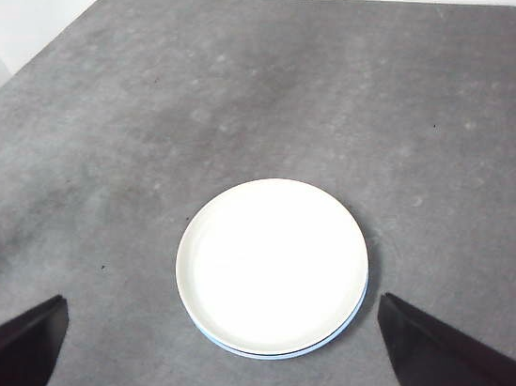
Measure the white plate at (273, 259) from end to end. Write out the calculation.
Physical size ≈ 20.4 cm
Edges: (176, 267), (367, 267)
Apparent size = 367 - 176 = 191 px
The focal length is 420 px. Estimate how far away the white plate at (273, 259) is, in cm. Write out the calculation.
Depth = focal length * physical size / apparent size = 420 * 20.4 / 191 = 44.9 cm
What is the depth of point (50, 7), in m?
1.161
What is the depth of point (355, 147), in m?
0.558
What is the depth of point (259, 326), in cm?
43.7
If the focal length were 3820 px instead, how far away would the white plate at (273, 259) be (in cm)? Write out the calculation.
Depth = focal length * physical size / apparent size = 3820 * 20.4 / 191 = 408.0 cm
